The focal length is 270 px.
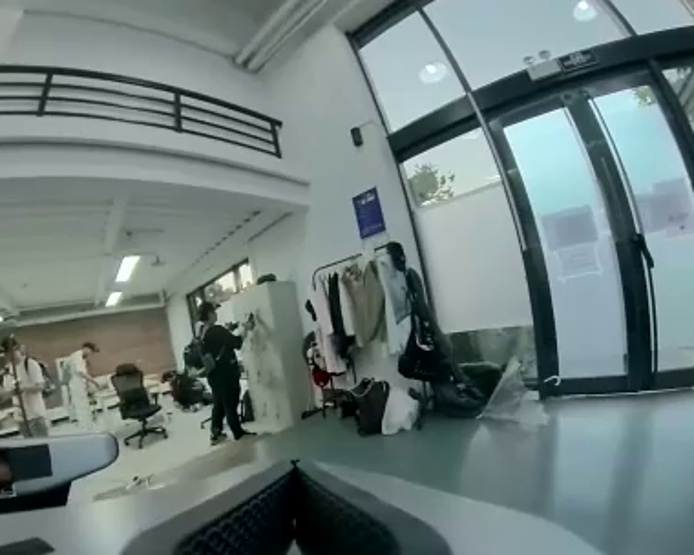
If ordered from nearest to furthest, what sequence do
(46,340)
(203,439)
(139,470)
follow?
(139,470)
(203,439)
(46,340)

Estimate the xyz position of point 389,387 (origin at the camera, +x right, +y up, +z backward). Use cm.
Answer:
(38.9, -93.0, -226.5)

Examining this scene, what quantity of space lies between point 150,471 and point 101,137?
320.0cm

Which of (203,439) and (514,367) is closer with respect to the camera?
(514,367)

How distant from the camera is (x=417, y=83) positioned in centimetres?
284.5

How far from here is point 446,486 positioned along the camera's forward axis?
1228 millimetres

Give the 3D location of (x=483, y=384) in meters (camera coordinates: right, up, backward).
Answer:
(1.378, -1.002, -2.547)

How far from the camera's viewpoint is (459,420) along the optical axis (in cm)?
207.8

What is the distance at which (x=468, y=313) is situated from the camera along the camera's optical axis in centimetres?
266.5

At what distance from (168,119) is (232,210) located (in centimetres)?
141.6

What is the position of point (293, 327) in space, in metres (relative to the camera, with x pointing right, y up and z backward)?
(-0.657, -0.616, -3.338)

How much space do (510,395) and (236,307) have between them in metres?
3.336

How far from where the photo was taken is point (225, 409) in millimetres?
2721

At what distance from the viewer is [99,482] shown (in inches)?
63.58

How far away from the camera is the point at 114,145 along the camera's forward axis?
5.685 feet

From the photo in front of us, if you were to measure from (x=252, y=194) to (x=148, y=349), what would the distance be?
435.7 cm

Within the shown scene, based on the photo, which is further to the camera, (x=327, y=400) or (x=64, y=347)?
(x=64, y=347)

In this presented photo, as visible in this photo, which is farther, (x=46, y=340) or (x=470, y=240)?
(x=46, y=340)

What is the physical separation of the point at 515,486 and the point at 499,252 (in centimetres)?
194.4

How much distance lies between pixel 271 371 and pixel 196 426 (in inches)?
66.18

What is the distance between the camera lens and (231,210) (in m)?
3.529

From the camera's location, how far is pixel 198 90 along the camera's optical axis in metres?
2.882

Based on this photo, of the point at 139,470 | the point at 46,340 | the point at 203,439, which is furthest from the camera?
the point at 46,340
